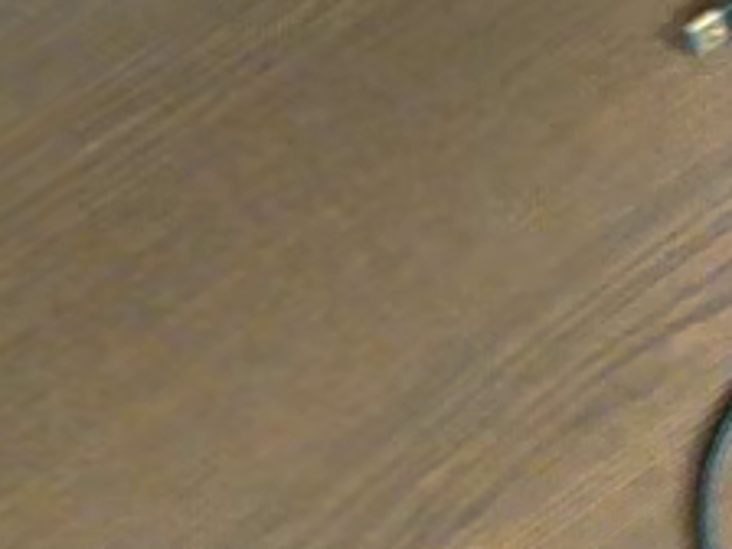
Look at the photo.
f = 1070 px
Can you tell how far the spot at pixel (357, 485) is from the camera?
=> It's roughly 14.8 in from the lens.
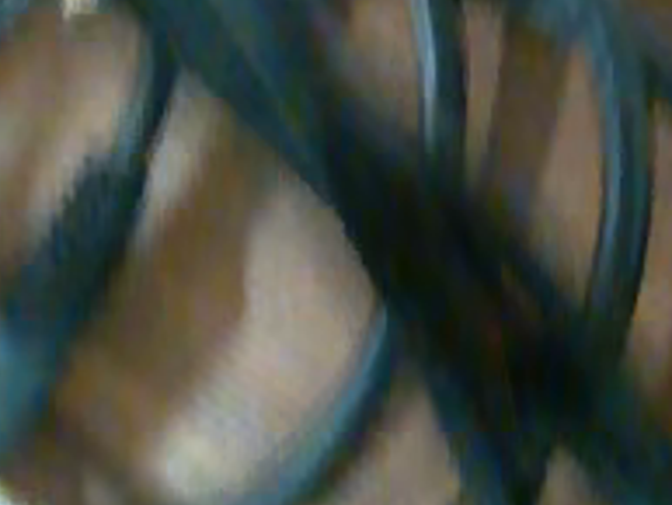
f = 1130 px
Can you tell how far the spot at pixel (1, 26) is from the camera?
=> It's roughly 6.7 in from the lens.
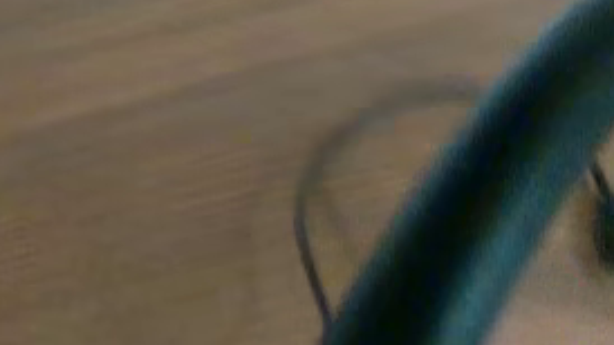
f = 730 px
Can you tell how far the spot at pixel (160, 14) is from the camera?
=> It's roughly 19.0 in from the lens.
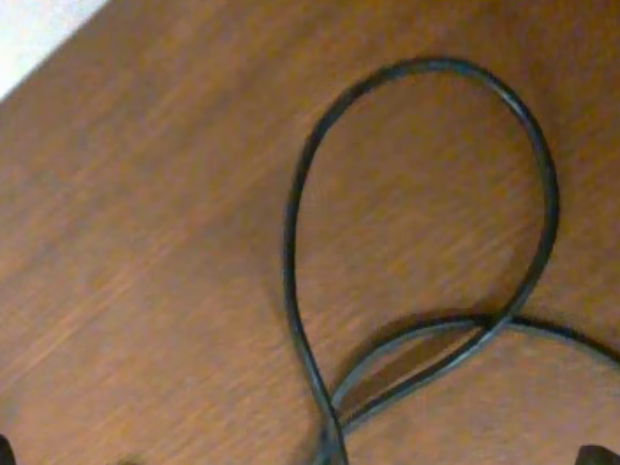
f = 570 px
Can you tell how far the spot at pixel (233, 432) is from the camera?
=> It's roughly 10.4 in from the lens.
